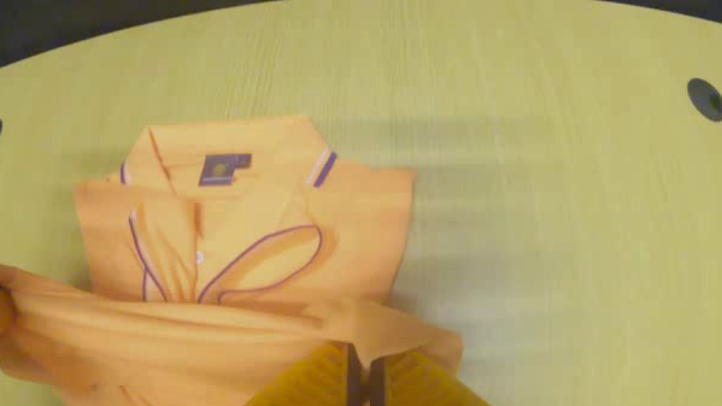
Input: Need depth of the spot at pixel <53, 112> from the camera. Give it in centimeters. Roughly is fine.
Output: Approximately 36 centimeters.
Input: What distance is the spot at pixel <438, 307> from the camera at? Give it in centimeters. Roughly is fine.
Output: Roughly 25 centimeters from the viewpoint.
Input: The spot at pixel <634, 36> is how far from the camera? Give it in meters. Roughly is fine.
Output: 0.31 meters.
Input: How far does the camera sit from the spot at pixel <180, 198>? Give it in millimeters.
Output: 287 millimeters, roughly.
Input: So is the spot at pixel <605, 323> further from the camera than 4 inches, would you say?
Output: Yep
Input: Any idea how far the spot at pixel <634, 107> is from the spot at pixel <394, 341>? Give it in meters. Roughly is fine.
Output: 0.31 meters
